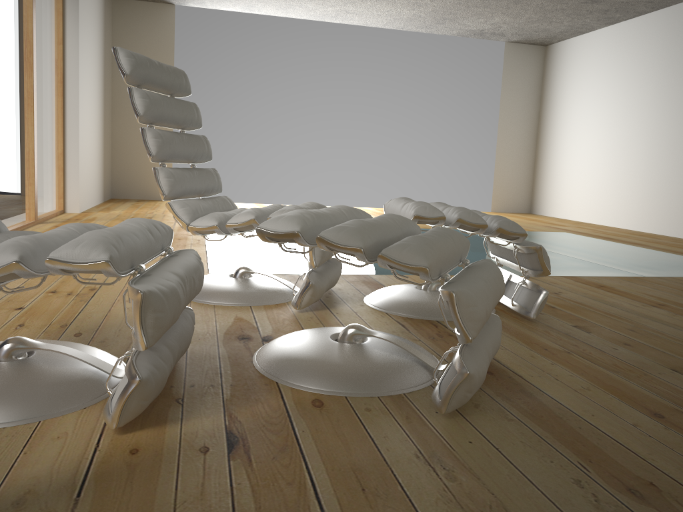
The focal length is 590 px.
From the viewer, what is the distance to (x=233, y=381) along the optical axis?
4.94 ft

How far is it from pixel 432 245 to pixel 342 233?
8.7 inches

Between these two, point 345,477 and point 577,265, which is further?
point 577,265

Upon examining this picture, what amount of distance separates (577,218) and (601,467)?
7190 millimetres

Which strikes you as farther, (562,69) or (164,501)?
(562,69)

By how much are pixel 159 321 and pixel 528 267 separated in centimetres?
160

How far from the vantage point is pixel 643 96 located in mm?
6706

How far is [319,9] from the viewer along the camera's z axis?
7.25m

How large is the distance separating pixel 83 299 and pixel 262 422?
1.30 metres

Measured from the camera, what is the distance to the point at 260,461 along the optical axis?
1.11 m

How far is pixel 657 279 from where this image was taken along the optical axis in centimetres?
344

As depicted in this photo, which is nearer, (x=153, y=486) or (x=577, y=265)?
(x=153, y=486)

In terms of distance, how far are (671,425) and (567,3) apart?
242 inches

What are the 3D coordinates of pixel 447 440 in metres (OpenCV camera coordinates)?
(0.22, 0.42, 1.24)

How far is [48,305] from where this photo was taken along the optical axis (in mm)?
2150

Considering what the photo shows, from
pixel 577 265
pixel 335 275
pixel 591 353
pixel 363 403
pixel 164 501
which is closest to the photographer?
pixel 164 501

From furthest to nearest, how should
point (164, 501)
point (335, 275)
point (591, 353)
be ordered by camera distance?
1. point (335, 275)
2. point (591, 353)
3. point (164, 501)

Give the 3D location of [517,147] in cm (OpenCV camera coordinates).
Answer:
(260, -135, 873)

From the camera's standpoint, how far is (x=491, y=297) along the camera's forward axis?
1.46 metres

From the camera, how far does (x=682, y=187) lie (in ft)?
20.2

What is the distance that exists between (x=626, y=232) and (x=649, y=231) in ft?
0.96

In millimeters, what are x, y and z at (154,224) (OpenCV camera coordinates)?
(-489, -36, 1545)

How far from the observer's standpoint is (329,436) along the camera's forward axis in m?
1.23
